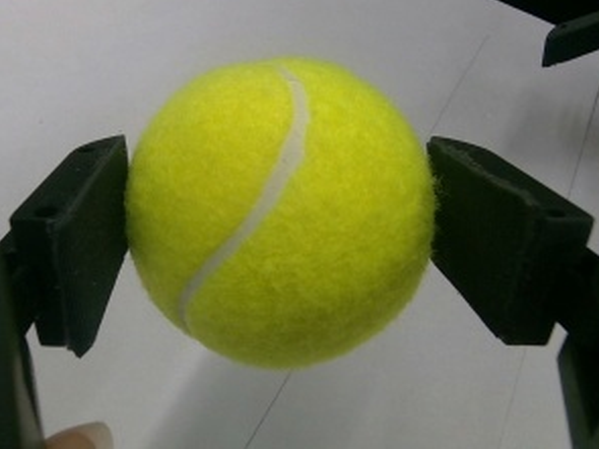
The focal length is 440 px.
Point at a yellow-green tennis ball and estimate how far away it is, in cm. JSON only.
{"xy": [279, 200], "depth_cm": 6.8}
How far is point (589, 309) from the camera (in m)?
0.072
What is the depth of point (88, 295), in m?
0.083
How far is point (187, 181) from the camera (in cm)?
7.2
